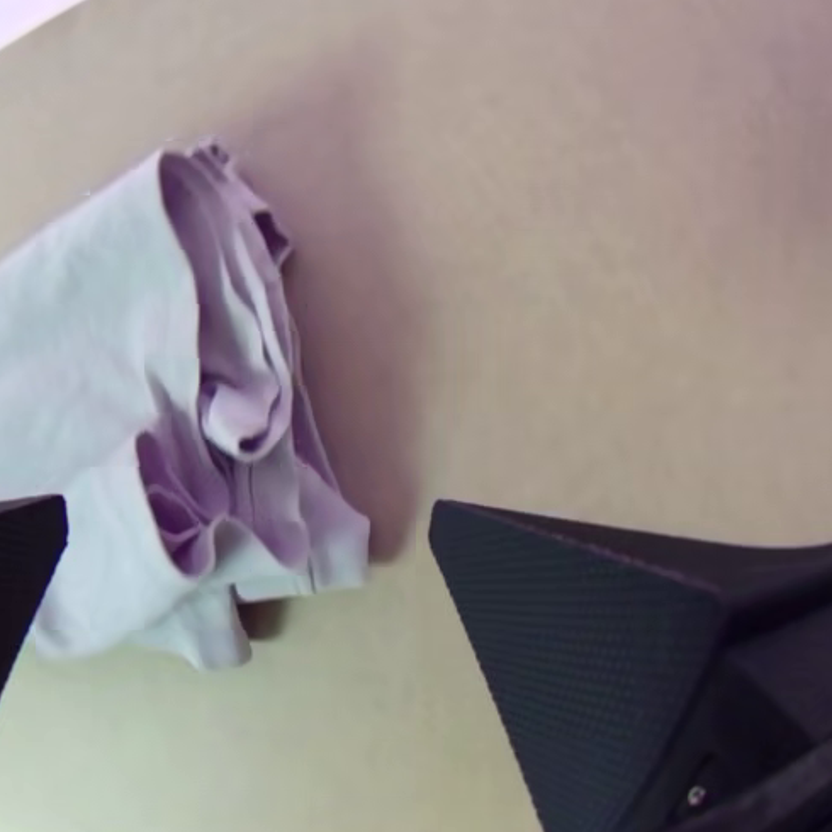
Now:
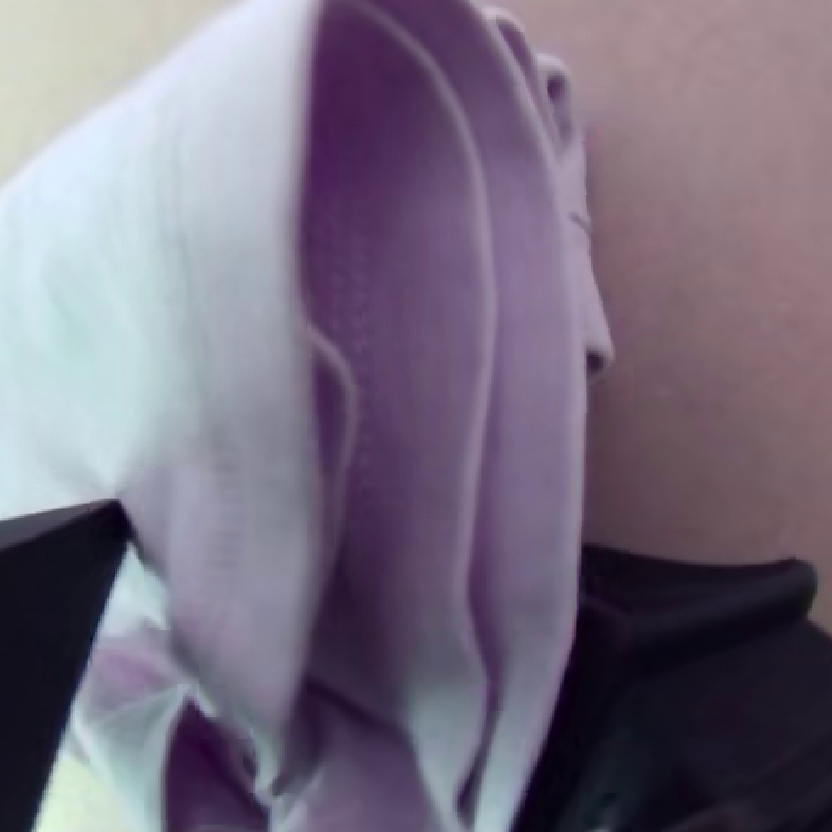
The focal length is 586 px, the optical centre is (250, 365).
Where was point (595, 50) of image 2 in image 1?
[261, 151]
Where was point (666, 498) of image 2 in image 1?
[322, 309]
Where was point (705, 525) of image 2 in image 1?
[343, 314]
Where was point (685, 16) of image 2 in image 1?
[296, 127]
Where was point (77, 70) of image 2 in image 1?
[11, 203]
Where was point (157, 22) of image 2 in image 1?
[63, 171]
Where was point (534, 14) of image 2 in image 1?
[238, 143]
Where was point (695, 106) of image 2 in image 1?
[300, 161]
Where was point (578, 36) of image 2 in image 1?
[255, 148]
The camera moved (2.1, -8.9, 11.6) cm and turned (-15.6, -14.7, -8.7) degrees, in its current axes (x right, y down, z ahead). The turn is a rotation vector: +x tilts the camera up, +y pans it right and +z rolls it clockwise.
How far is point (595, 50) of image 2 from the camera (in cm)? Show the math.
Same point in image 1: (261, 151)
Lens distortion: too large to triangulate
Depth by eye ~ 7.2 cm
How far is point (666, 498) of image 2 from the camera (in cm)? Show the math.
Same point in image 1: (322, 309)
Lens distortion: too large to triangulate
Depth by eye ~ 7.3 cm
